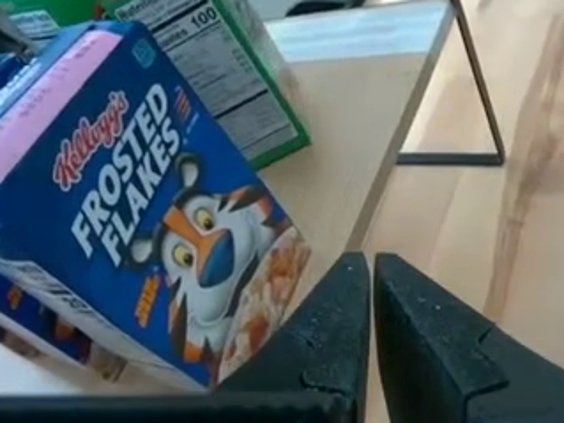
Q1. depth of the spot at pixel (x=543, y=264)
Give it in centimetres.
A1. Around 34.9 cm

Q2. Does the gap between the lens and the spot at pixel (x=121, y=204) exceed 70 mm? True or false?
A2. True

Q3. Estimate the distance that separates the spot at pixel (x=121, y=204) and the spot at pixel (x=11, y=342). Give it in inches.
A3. Around 5.8 in

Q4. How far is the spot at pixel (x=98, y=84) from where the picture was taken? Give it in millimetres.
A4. Around 157 mm

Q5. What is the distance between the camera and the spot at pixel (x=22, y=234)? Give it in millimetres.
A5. Around 143 mm

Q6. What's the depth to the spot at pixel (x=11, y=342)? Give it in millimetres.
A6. Around 275 mm

